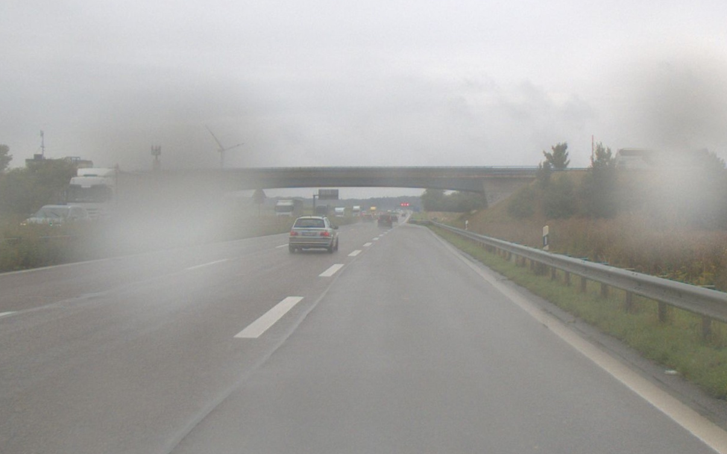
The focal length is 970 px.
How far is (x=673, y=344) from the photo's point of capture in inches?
428

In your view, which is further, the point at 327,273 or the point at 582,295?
the point at 327,273

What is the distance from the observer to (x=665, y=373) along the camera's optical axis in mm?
9747

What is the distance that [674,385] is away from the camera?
29.2 ft

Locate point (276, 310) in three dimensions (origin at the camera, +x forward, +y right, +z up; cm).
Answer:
(1562, -137, -127)

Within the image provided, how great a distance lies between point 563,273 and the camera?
23.5 metres

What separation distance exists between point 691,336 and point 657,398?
399cm

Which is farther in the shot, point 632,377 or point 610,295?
point 610,295

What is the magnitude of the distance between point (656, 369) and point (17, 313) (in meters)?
9.39

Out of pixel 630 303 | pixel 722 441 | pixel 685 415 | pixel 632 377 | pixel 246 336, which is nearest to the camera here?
pixel 722 441

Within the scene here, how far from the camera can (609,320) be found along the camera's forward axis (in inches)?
545

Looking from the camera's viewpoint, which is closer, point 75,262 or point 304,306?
point 304,306

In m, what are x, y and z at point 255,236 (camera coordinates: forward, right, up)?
(63.87, -7.01, -0.59)

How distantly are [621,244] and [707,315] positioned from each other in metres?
18.8

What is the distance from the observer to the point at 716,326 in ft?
37.4

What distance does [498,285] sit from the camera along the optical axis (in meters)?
23.3

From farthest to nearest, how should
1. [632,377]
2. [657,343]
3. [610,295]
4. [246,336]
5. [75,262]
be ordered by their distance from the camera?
[75,262], [610,295], [246,336], [657,343], [632,377]

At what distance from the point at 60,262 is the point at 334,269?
8082 millimetres

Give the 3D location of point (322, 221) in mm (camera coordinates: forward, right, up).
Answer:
(37054, -1546, 178)

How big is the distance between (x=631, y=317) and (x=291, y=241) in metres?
23.7

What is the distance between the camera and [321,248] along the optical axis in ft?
122

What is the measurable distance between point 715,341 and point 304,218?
26933 millimetres

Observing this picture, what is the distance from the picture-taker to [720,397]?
8.33 metres
